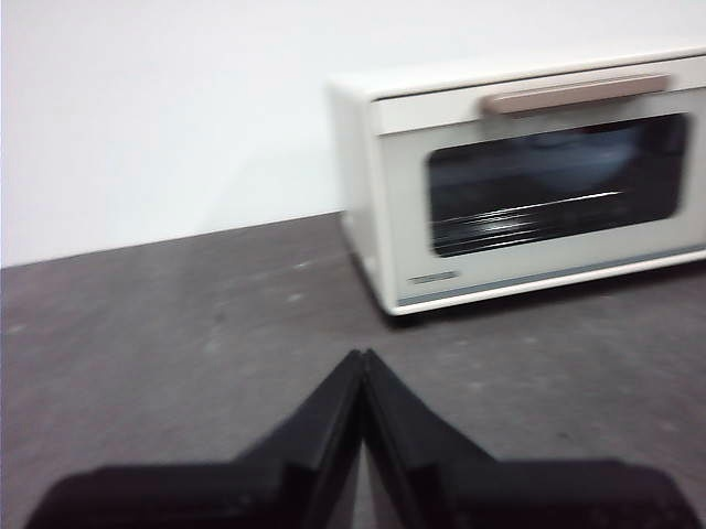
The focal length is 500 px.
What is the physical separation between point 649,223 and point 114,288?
561 millimetres

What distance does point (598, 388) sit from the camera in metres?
0.350

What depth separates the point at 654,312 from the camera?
42.8cm

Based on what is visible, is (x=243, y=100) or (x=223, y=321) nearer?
(x=223, y=321)

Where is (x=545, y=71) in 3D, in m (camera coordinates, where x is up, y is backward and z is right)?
(0.136, -0.352, 0.129)

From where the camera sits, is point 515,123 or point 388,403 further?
point 515,123

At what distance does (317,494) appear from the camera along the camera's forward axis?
0.073 m

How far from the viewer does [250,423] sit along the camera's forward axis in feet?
1.159

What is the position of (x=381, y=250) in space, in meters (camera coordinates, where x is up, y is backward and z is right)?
(0.012, -0.398, 0.016)

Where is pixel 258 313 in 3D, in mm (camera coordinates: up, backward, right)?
(-48, -498, -102)

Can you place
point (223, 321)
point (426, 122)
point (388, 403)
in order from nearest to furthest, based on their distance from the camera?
point (388, 403) → point (426, 122) → point (223, 321)

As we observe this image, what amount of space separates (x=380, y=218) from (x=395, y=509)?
1.021 feet

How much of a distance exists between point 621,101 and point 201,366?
1.284 ft

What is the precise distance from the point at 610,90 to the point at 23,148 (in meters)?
0.666

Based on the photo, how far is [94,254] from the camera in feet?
2.292

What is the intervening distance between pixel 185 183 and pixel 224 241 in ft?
0.319

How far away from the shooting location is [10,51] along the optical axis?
0.596m

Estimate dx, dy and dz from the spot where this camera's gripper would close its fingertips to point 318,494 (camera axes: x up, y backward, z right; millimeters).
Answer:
(-4, 49, -7)

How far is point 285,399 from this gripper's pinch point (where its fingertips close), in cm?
26.7

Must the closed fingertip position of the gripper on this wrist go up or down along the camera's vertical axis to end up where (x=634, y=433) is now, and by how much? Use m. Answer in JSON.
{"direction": "down", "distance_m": 0.074}

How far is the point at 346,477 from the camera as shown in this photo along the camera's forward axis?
99 millimetres

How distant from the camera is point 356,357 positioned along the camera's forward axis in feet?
0.405

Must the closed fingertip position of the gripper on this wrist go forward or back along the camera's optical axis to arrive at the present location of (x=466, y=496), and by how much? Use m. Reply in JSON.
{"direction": "back", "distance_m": 0.071}

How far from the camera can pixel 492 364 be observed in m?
0.386

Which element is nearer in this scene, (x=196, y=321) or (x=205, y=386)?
(x=205, y=386)

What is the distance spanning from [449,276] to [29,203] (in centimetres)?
57.3

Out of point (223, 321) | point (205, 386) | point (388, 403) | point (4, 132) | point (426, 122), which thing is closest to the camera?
point (388, 403)
